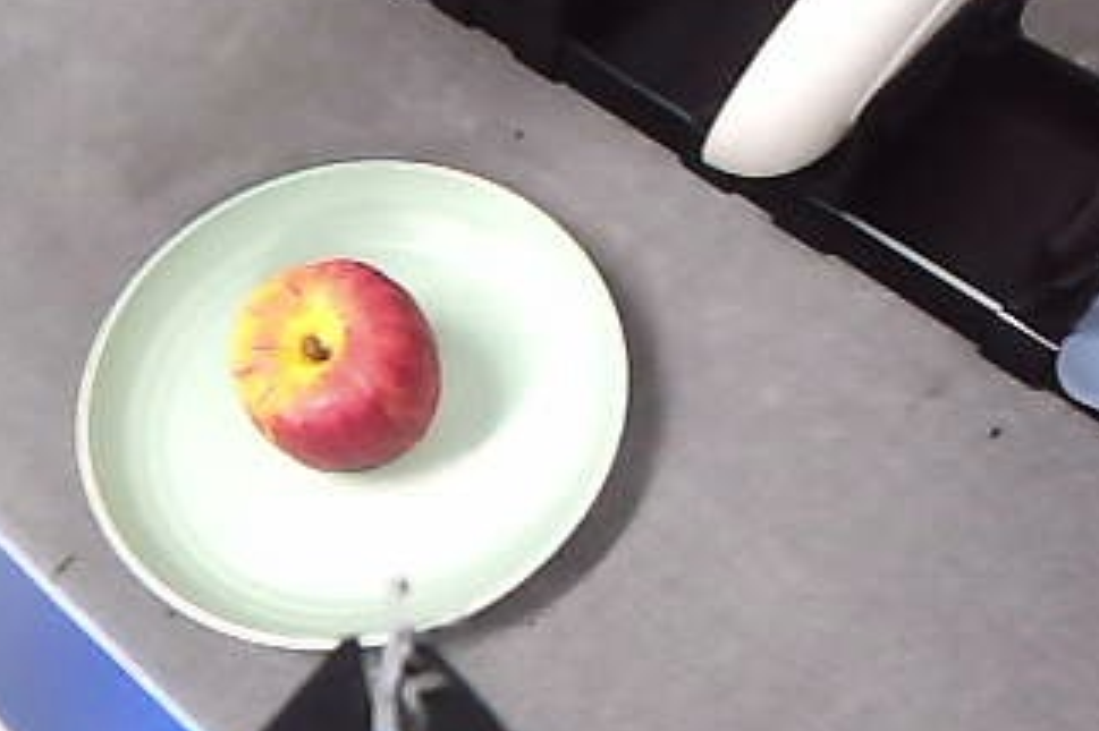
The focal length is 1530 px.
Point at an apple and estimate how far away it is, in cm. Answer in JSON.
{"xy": [335, 351], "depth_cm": 50.3}
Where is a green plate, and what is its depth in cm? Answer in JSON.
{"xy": [280, 555], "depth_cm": 53.5}
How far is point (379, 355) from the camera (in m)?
0.500
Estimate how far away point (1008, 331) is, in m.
0.520
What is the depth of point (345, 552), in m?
0.532
